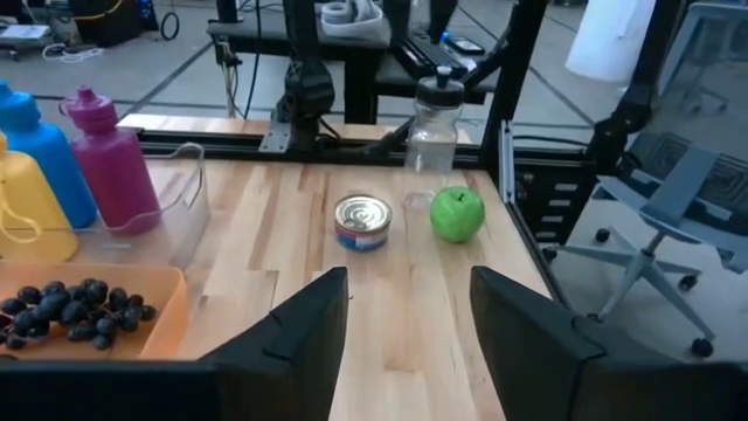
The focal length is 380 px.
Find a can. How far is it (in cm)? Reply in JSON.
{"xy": [362, 211], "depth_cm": 55.2}
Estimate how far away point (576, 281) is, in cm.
173.0
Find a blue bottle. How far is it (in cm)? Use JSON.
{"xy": [37, 138], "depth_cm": 45.2}
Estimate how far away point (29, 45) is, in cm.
364.3
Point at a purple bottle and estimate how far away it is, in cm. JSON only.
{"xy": [108, 152], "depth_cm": 46.2}
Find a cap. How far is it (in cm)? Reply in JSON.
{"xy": [440, 91], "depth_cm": 51.1}
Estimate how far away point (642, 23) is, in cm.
375.2
